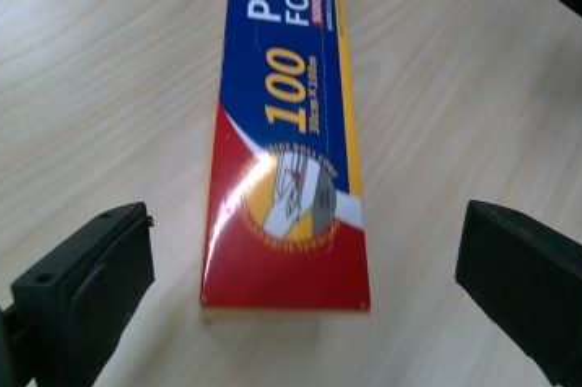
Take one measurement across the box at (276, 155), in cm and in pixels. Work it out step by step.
Actual size ≈ 6.2 cm
Edges: (213, 155), (356, 155)
Size in the image = 356 - 213 = 143 px
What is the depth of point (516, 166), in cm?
21.2
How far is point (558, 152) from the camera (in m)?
0.22
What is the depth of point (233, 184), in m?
0.14
